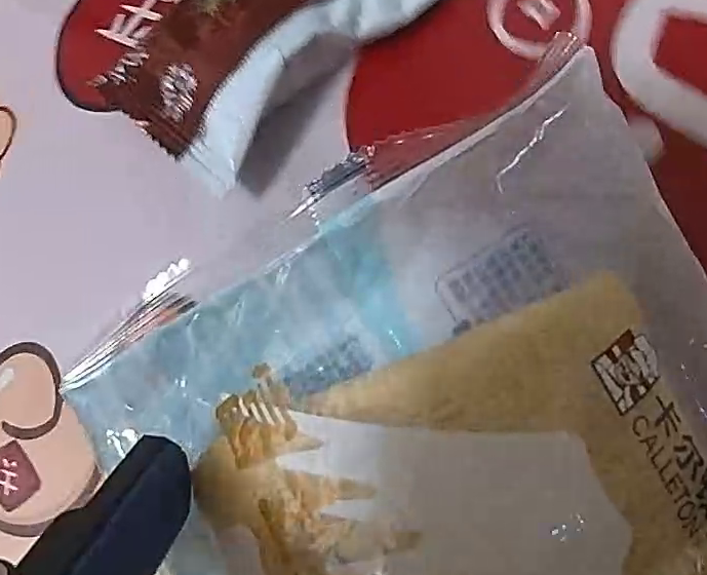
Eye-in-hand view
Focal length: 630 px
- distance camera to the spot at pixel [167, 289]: 5.5 inches
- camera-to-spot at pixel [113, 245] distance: 5.7 inches
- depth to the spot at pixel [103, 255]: 5.7 inches
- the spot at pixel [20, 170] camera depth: 6.0 inches
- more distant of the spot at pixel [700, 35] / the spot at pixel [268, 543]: The spot at pixel [700, 35]
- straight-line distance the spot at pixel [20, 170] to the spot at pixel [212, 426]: 3.9 inches
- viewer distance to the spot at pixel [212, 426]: 4.1 inches
